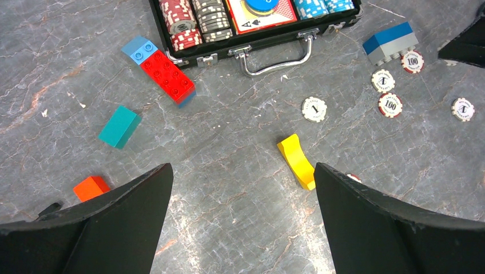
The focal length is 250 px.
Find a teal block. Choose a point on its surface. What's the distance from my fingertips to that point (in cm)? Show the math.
Where the fingertips would meet: pixel (243, 168), depth ≈ 14.9 cm
Teal block: pixel (122, 125), depth ≈ 31.1 cm
Ahead = object depth - fingertip depth = 31.1 - 14.9 = 16.2 cm
Right of the fingertips ≈ -15.5 cm
Down from the fingertips ≈ -3.4 cm
Total distance = √(ahead² + right² + down²) = √(16.2² + (-15.5)² + (-3.4)²) = 22.7 cm
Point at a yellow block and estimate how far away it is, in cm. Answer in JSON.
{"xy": [290, 148], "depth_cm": 34.0}
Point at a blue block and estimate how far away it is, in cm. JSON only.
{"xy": [382, 37], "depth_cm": 36.8}
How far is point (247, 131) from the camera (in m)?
0.355
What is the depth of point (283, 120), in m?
0.364
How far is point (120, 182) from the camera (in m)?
0.325
